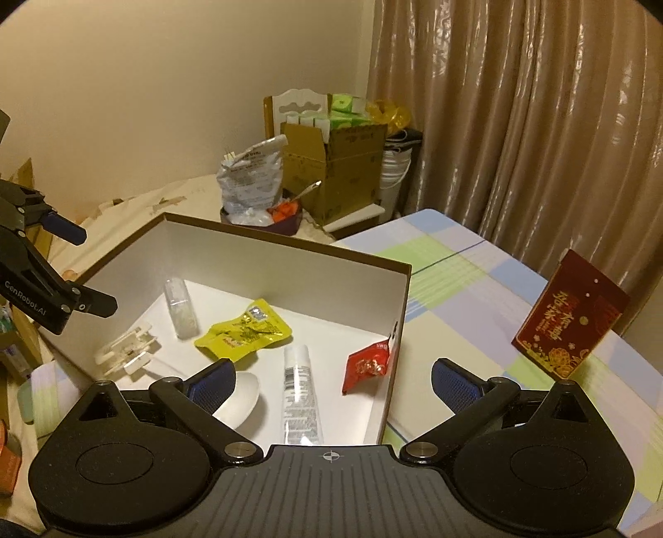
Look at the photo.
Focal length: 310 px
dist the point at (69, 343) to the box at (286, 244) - 0.290 m
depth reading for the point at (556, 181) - 1.031 m
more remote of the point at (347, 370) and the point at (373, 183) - the point at (373, 183)
